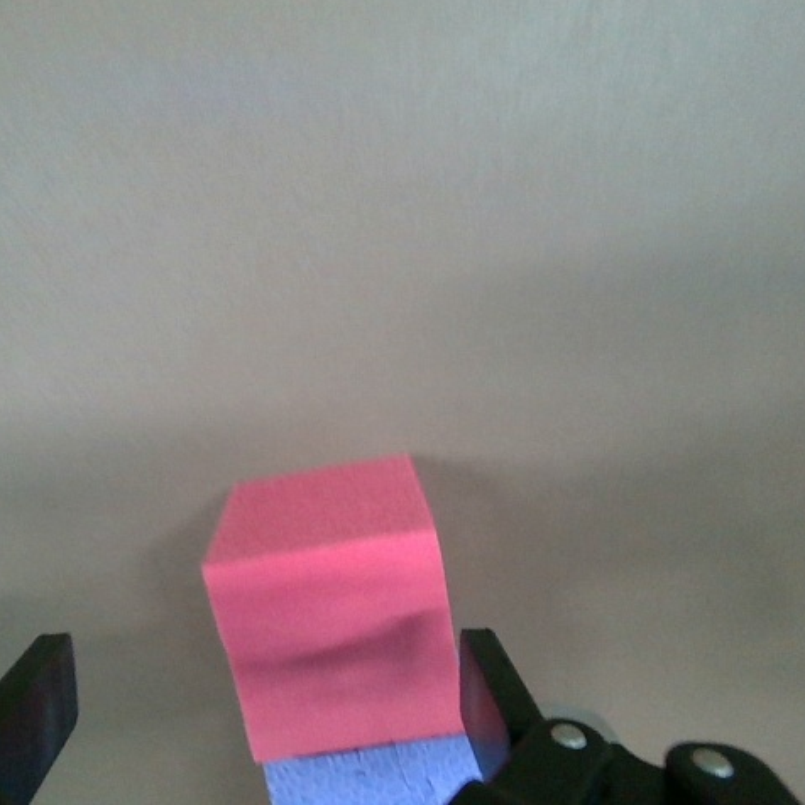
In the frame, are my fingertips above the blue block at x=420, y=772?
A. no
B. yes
B. yes
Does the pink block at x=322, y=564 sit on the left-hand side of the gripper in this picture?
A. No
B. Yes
A. No
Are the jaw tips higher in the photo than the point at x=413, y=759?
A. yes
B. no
A. yes
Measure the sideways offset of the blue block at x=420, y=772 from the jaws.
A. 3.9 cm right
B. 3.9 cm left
A. 3.9 cm right
